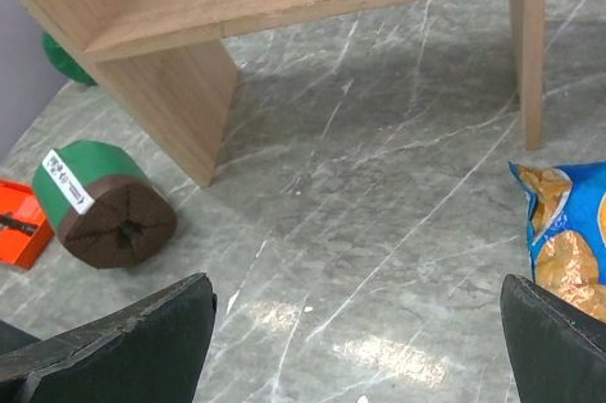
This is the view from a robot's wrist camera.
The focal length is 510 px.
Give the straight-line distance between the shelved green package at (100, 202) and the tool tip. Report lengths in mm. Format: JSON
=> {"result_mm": 441}
